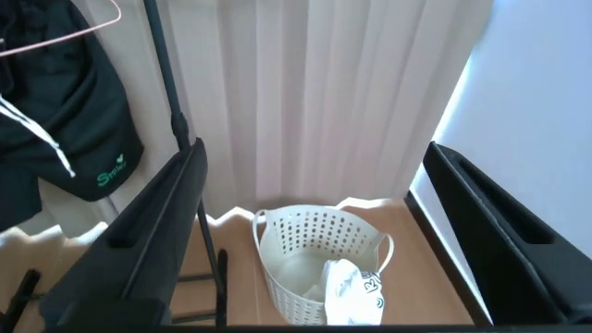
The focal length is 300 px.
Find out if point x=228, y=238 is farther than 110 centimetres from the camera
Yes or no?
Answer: Yes.
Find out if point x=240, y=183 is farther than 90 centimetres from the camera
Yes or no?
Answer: Yes.
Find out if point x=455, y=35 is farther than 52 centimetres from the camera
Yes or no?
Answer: Yes.
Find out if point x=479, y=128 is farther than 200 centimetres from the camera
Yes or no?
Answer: No.
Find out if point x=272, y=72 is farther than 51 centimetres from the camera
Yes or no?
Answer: Yes.
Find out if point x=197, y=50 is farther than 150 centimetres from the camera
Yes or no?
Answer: No.
